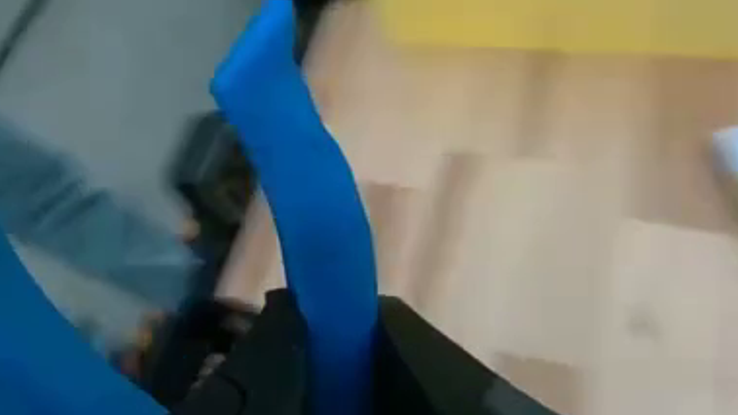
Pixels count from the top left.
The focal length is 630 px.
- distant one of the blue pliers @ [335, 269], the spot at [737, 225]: the spot at [737, 225]
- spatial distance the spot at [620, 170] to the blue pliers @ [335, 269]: 26.5 centimetres
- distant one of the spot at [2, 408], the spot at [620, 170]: the spot at [620, 170]
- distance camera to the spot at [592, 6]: 32.7 centimetres
